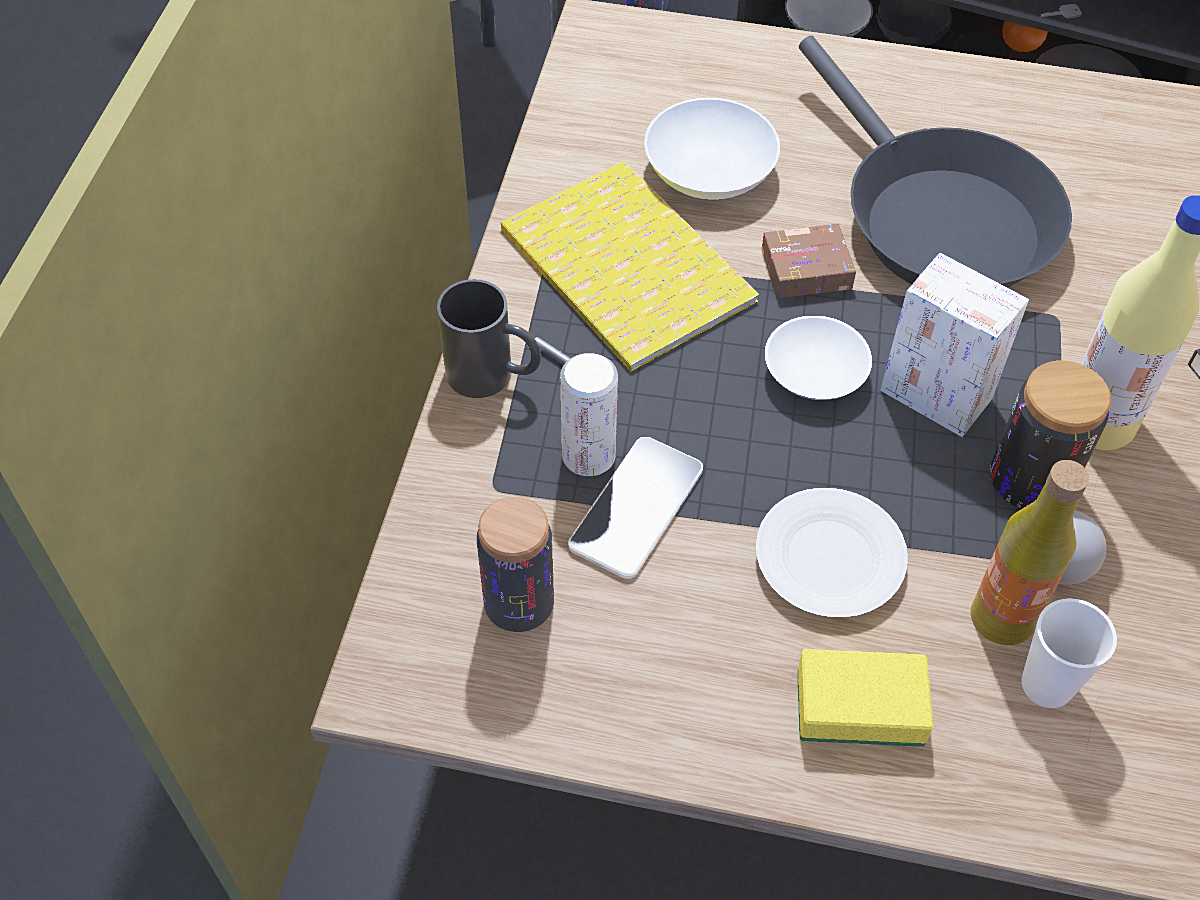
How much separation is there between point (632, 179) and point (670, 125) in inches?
3.45

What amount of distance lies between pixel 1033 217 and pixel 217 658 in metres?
1.006

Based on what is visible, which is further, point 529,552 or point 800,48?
point 800,48

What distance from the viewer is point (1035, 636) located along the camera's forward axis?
49.42 inches

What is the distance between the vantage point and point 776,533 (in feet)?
4.592

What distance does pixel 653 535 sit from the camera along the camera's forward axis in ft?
4.595

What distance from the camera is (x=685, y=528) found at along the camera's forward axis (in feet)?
4.647

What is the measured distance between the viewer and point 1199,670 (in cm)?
133.3

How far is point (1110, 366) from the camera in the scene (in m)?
1.383

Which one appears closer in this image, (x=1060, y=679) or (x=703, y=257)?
(x=1060, y=679)

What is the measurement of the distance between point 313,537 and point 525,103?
1.254 metres

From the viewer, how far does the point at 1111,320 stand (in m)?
1.356

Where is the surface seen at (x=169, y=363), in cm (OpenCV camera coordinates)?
(-36.7, -7.4, 125.7)

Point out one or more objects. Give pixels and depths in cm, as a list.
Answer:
- mug [483,349]: 144.3 cm
- sponge [864,698]: 127.2 cm

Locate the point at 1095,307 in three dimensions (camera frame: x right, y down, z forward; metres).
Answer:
(0.532, -0.153, 1.583)

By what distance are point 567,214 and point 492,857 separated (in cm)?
84.1

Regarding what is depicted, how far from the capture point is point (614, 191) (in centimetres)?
166.0
